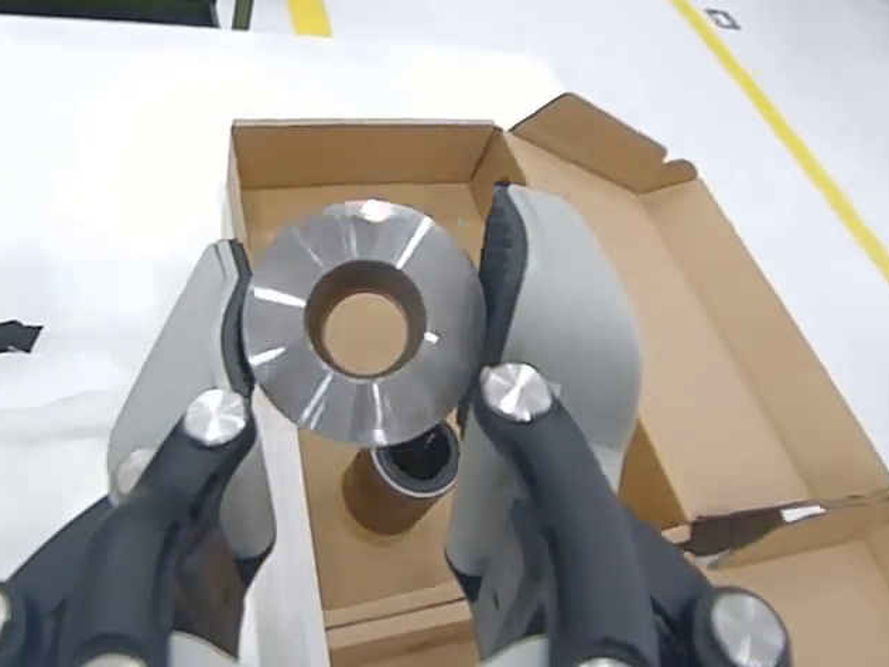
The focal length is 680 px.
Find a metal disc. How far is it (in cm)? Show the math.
Pixel: (372, 263)
Opposite edges: (334, 439), (393, 203)
Size in the image = sqrt((393 - 334)**2 + (439 - 203)**2) = 243 px
True size ~ 4.0 cm
Depth = focal length * true size / size in the image = 680 * 4.0 / 243 = 11.2 cm
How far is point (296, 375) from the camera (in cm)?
11.1
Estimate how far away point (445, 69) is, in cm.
66.8
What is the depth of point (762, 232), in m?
1.572
